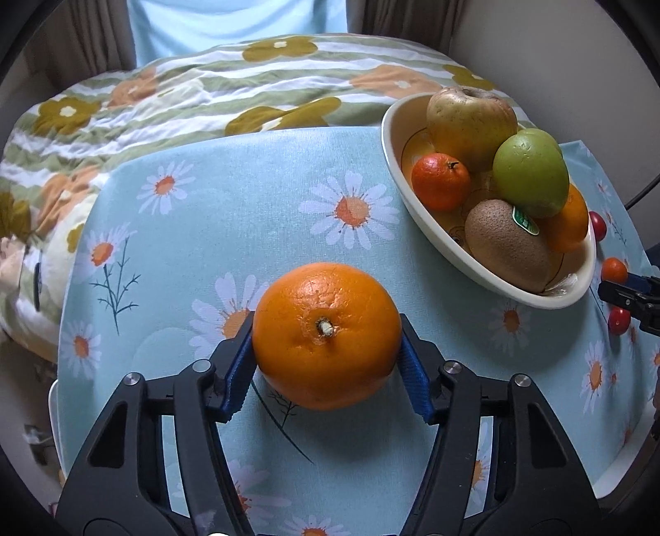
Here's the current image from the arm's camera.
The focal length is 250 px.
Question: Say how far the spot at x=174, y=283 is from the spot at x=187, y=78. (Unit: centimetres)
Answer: Around 80.8cm, point to point.

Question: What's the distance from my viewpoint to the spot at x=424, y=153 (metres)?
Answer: It's about 0.177m away.

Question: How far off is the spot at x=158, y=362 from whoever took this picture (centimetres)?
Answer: Close to 10.9cm.

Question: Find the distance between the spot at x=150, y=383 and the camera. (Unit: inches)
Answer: Looks like 2.5in.

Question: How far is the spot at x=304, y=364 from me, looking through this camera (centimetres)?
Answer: About 7.7cm from the camera.

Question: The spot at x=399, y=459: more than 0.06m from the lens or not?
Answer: Yes.

